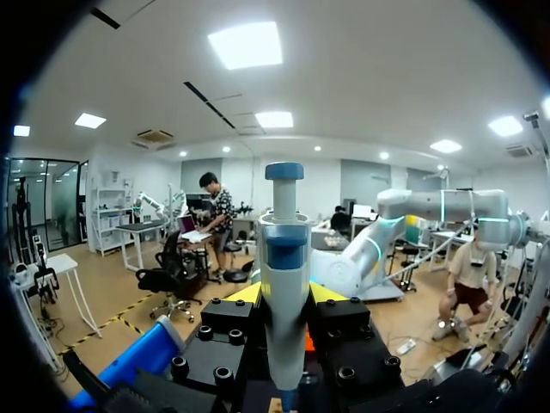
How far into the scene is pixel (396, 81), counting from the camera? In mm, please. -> The range from the camera to pixel (396, 81) is 1333mm.
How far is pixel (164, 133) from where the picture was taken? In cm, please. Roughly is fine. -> The estimated depth of pixel (164, 133) from the camera is 296cm.
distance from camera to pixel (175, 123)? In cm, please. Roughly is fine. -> Seen from the camera, pixel (175, 123) lies at a depth of 260cm.
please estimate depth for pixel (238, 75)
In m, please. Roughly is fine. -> From the lens, pixel (238, 75) is about 1.56m away.
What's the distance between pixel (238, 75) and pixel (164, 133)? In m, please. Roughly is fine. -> Taking depth into account, pixel (238, 75) and pixel (164, 133) are 2.46m apart.
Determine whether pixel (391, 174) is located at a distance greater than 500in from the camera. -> nope
